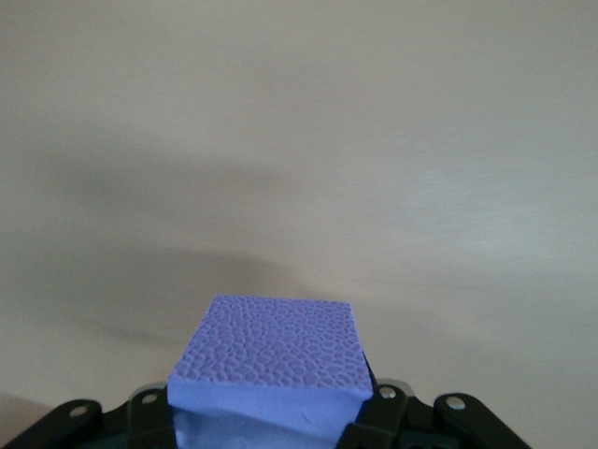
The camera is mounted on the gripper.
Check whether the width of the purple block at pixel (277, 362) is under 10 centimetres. yep
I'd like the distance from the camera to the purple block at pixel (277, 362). 4.4 inches from the camera.
